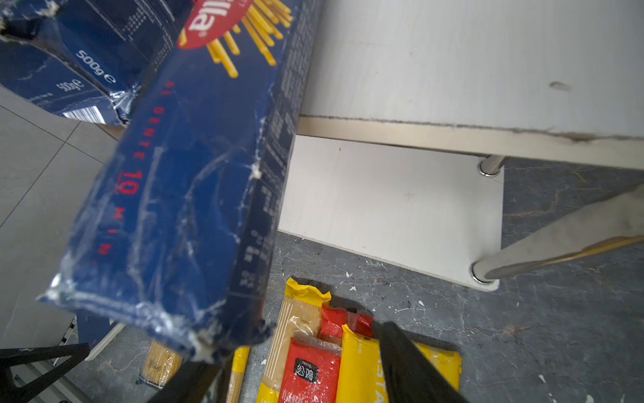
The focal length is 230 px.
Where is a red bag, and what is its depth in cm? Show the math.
Pixel: (312, 371)
Opposite edges: (285, 368), (338, 376)
Size in the image = √((338 − 285)² + (376 − 368)²) = 54 px
Actual size ≈ 8.3 cm
Depth = focal length × actual size ÷ size in the image = 230 × 8.3 ÷ 54 = 35.4 cm
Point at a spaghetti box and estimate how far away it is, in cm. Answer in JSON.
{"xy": [84, 52], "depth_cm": 12.4}
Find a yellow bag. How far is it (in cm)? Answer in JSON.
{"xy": [361, 381], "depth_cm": 31.6}
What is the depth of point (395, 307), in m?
0.38
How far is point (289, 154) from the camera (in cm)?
8.3
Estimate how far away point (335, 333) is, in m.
0.36
